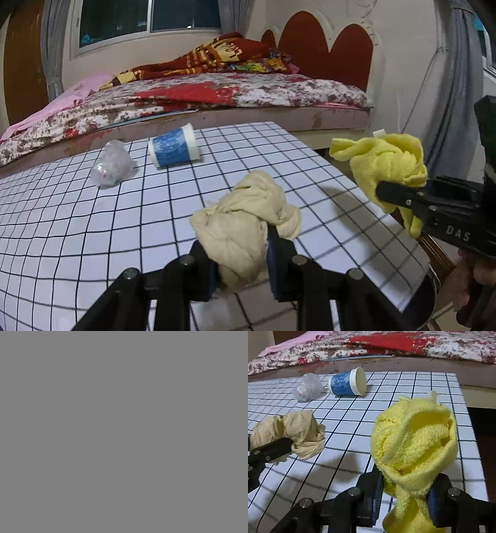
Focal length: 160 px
When the bunched yellow cloth near (414, 444) and the bed near (427, 345) are compared by camera distance, the farther is the bed.
When the point at (392, 529) and the point at (461, 332) are compared by camera distance, the farther is the point at (461, 332).
When the point at (414, 502) and the point at (342, 413) are compared by camera distance, the farther is the point at (342, 413).
When the point at (352, 397) and the point at (437, 523) are compared by camera distance, the farther is the point at (352, 397).
